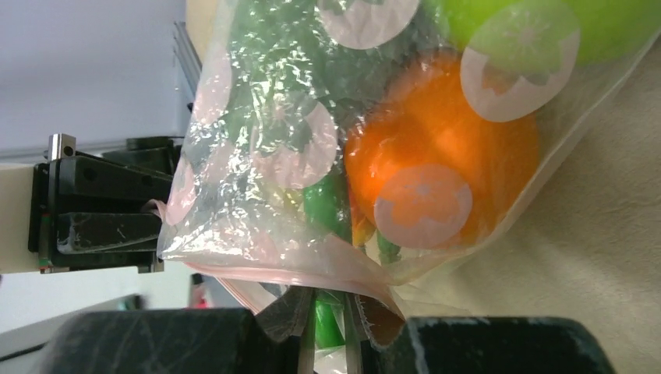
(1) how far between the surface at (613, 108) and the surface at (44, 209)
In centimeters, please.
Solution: 27.4 centimetres.
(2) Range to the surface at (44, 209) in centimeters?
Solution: 18.6 centimetres.
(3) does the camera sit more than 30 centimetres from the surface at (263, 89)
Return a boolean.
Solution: False
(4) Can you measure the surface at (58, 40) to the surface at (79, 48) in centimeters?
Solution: 2.8 centimetres.
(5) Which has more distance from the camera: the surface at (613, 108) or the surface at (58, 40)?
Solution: The surface at (58, 40).
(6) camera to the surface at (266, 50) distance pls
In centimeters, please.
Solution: 13.7 centimetres.
